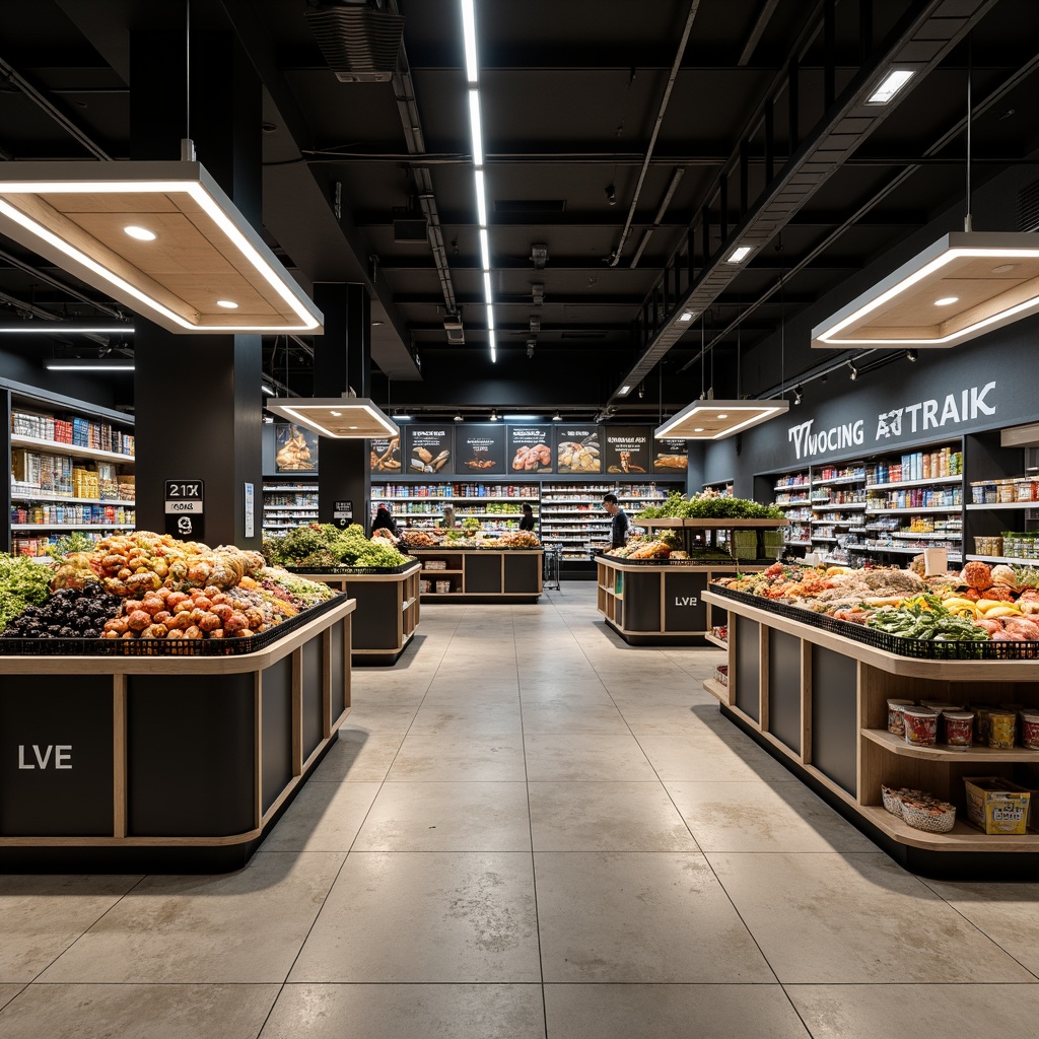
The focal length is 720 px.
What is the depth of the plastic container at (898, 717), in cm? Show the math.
Edges: (902, 699), (903, 738)
True span ~ 17.6 cm
Apparent span = sqrt((903 - 902)**2 + (738 - 699)**2) = 39 px
Depth = focal length * true span / apparent span = 720 * 17.6 / 39 = 324.9 cm
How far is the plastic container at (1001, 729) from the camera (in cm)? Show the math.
Edges: (1001, 709), (1001, 749)
True span ~ 17.1 cm
Apparent span = 749 - 709 = 40 px
Depth = focal length * true span / apparent span = 720 * 17.1 / 40 = 307.8 cm
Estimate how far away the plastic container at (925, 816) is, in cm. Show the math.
Edges: (901, 816), (955, 820)
True span ~ 22.4 cm
Apparent span = sqrt((955 - 901)**2 + (820 - 816)**2) = 54 px
Depth = focal length * true span / apparent span = 720 * 22.4 / 54 = 298.7 cm
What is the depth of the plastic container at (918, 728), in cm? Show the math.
Edges: (919, 705), (919, 746)
True span ~ 17.3 cm
Apparent span = 746 - 705 = 41 px
Depth = focal length * true span / apparent span = 720 * 17.3 / 41 = 303.8 cm
